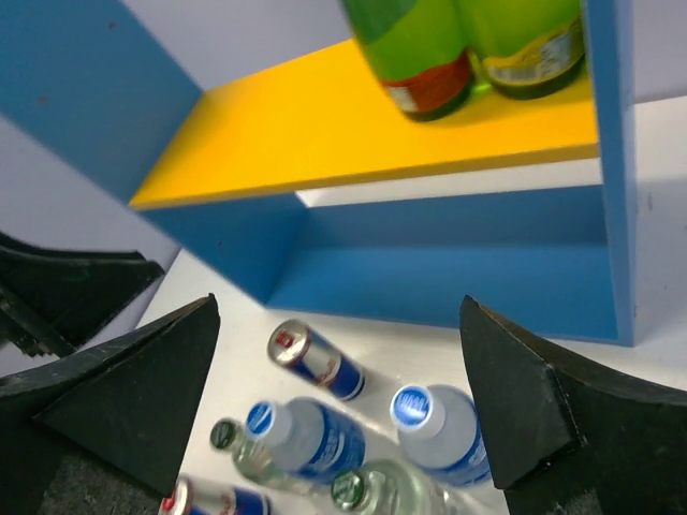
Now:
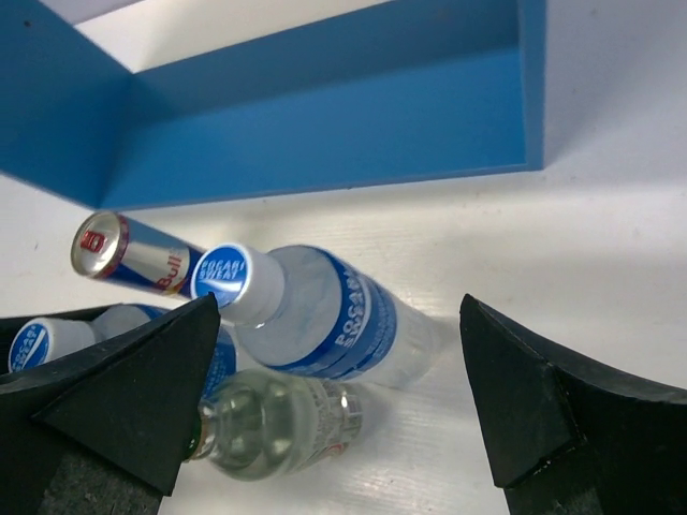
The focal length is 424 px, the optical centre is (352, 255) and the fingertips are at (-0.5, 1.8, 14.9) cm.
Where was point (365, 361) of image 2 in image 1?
[481, 477]
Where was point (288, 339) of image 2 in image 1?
[439, 453]
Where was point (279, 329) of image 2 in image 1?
[435, 446]
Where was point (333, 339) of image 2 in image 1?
[467, 458]
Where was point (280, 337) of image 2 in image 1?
[435, 450]
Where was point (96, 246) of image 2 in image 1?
[287, 343]
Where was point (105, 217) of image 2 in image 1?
[296, 324]
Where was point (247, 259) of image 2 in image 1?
[430, 399]
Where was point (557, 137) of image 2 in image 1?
[647, 323]
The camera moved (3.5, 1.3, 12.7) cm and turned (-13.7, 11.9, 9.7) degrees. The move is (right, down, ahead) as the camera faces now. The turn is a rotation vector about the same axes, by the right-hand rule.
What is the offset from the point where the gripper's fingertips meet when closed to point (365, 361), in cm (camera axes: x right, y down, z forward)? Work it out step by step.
In image 1: (481, 477)
Lens distortion: too large to triangulate
Depth ≈ 20.0 cm
Right of the camera = (x − centre x) × depth / focal length = (365 − 352) × 20.0 / 424 = 0.6 cm
Down from the camera = (y − centre y) × depth / focal length = (361 − 255) × 20.0 / 424 = 5.0 cm
From the fingertips = (right, down, depth) − fingertips = (0.6, 5.0, 20.0) − (-0.5, 1.8, 14.9) = (1.1, 3.2, 5.1) cm
Between the fingers? no
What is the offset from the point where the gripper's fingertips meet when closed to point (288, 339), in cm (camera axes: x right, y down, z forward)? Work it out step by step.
In image 1: (439, 453)
Lens distortion: small
Without the rotation = (439, 453) rotated by (13.7, -11.9, -9.7) degrees = (368, 328)
Parallax in x = 368 − 288 = 80 px
Pixels from centre = 368 − 352 = 16 px
Depth = (focal length × move right − pixels from centre × move ahead) / parallax = (424 × 3.5 − 16 × 12.7) / 80 = (1484 − 203.2) / 80 = 1280.8 / 80 = 16.0 cm
Right of the camera = (x − centre x) × depth / focal length = (288 − 352) × 16.0 / 424 = -2.4 cm
Down from the camera = (y − centre y) × depth / focal length = (339 − 255) × 16.0 / 424 = 3.2 cm
From the fingertips = (right, down, depth) − fingertips = (-2.4, 3.2, 16.0) − (-0.5, 1.8, 14.9) = (-1.9, 1.4, 1.1) cm
Between the fingers? maybe
